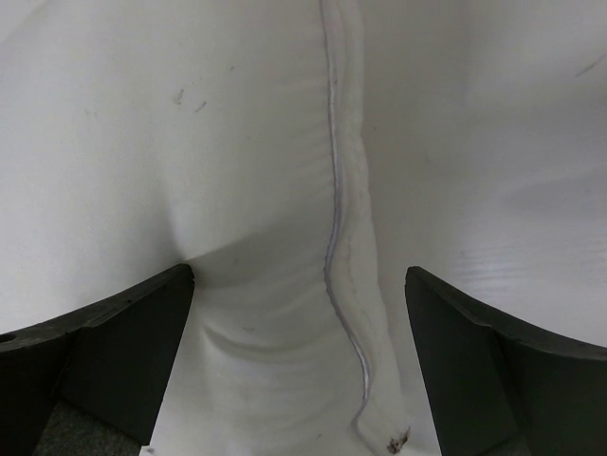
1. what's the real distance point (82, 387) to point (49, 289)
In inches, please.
4 inches
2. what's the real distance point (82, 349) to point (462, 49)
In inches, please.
8 inches
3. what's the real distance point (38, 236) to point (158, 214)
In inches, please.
2 inches
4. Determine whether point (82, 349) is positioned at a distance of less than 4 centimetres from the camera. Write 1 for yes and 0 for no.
0
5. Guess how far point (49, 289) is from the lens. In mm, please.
161 millimetres
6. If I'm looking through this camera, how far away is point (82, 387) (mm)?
79 millimetres
